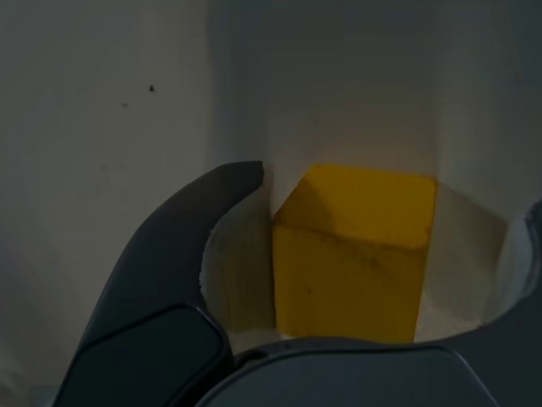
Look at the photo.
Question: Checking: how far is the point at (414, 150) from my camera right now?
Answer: around 13.4 centimeters

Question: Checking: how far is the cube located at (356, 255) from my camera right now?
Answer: around 10.7 centimeters

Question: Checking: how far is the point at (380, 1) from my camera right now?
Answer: around 11.9 centimeters

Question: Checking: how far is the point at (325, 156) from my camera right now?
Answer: around 14.6 centimeters

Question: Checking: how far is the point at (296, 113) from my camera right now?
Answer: around 14.3 centimeters

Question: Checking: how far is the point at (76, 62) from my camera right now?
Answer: around 16.9 centimeters

